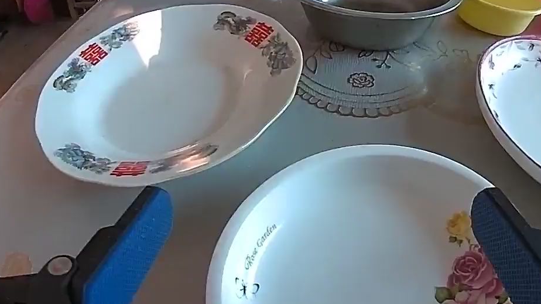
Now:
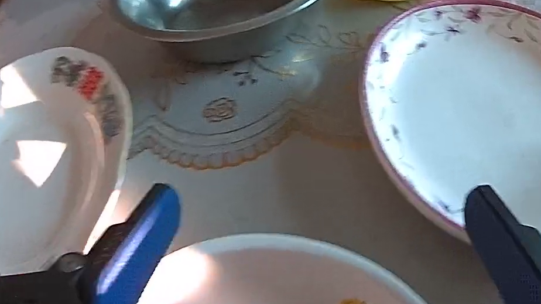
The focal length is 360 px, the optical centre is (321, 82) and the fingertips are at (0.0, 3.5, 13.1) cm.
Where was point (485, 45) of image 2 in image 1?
out of view
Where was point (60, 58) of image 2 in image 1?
[226, 12]
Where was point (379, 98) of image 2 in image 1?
[488, 92]
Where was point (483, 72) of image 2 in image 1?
out of view
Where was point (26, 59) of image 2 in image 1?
[185, 8]
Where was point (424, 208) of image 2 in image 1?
[529, 169]
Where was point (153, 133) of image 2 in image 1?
[303, 85]
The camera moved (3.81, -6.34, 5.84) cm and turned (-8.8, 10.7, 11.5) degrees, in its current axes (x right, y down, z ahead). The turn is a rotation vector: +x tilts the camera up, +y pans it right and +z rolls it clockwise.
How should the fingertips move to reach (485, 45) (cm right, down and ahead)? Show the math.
Match in image 1: out of view, so can't triangulate
Depth ≈ 25.5 cm
Right of the camera ≈ 12.6 cm
Down from the camera ≈ -2.8 cm
From the fingertips = (right, down, depth) - fingertips = (12.6, -2.8, 25.5) - (0.0, 3.5, 13.1) = (12.6, -6.3, 12.4) cm
Between the fingers? no
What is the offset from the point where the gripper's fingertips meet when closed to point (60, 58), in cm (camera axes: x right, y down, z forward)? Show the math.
Match in image 1: (226, 12)
Lens distortion: large, but it has little effect on this depth
Corrected for the turn = (226, 12) rotated by (8.8, -10.7, -11.5) degrees = (124, -25)
Shift in y = -25 - 58 = -83 px
Pixels from centre = -25 - 82 = -107 px
Depth = (focal length * move down - pixels from centre * move ahead) / shift = (360 * (-6.34) - (-107) * 5.84) / (-83) = (-2282.4 - (-624.88)) / (-83) = -1657.52 / (-83) = 20.0 cm
Right of the camera ≈ -18.0 cm
Down from the camera ≈ -1.7 cm
From the fingertips = (right, down, depth) - fingertips = (-18.0, -1.7, 20.0) - (0.0, 3.5, 13.1) = (-18.0, -5.2, 6.9) cm
Between the fingers? no
